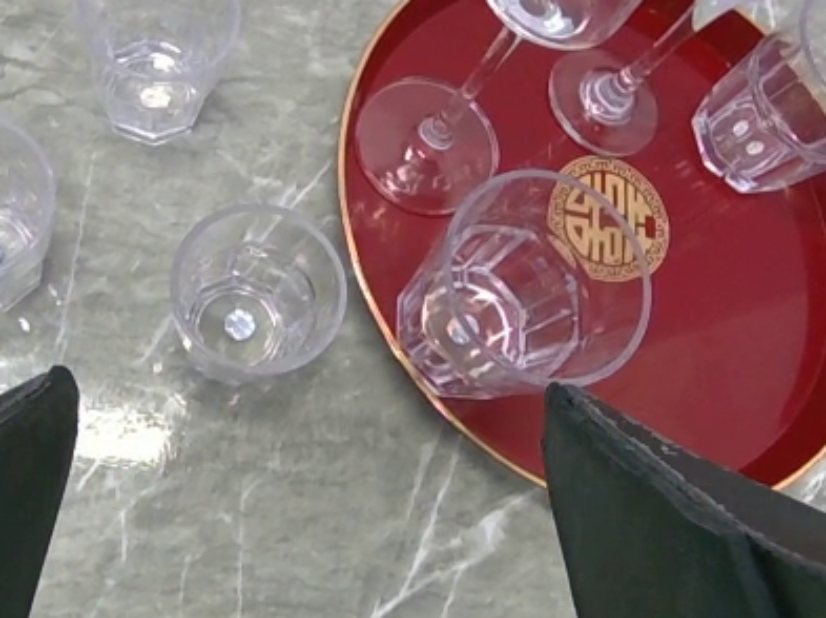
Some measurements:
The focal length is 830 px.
**Question:** If you read the photo like a line of Hebrew text, does the gold character-like emblem come before or after the middle?
**Answer:** before

**Question:** If you swept your gaze across the photo from one side edge to the other, which edge, left or right, should you start from to reach the tray at pixel [751, 366] as late as possible?
**Answer:** left

